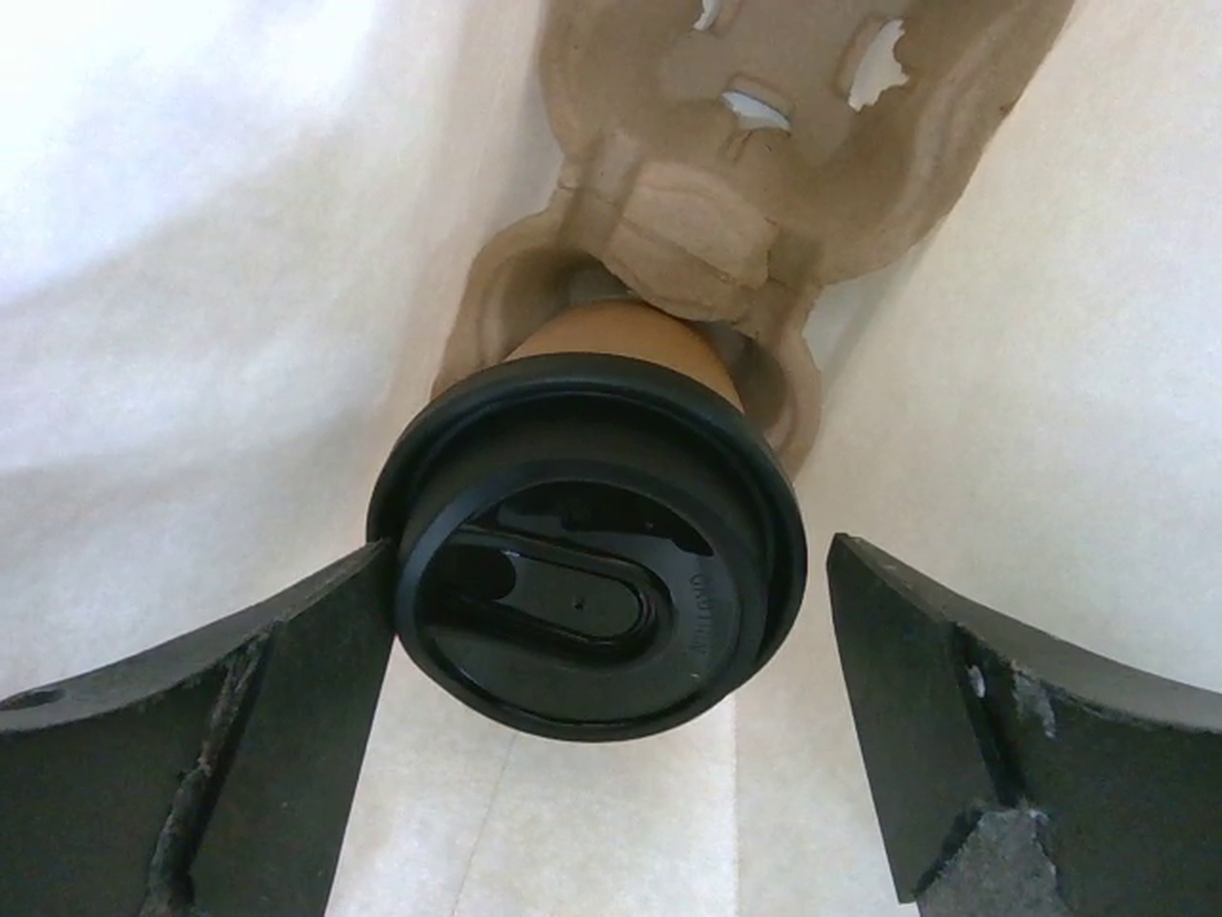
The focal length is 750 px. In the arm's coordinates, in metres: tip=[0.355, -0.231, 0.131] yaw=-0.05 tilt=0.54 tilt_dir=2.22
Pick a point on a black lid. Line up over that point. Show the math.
Black lid: at (573, 602)
Spot straight below the gripper: (613, 554)
Gap right in the picture ≈ -0.003 m
Gap up in the picture ≈ -0.003 m
Picture right, in the arm's axes = (cos(yaw), sin(yaw)) = (cos(-0.05), sin(-0.05)) = (0.999, -0.050)
Picture up, in the arm's axes = (-sin(yaw), cos(yaw)) = (0.050, 0.999)
Move = gap right × picture right + gap up × picture up = -0.003 × (0.999, -0.050) + (-0.003) × (0.050, 0.999) = (-0.003, -0.003) m
Goal = tip + move = (0.355, -0.231) + (-0.003, -0.003) = (0.352, -0.234) m
Distance to move = √((-0.003)² + (-0.003)²) = 0.004 m
Lined up before the move (within 0.02 m)? 0.004 < 0.02, so yes
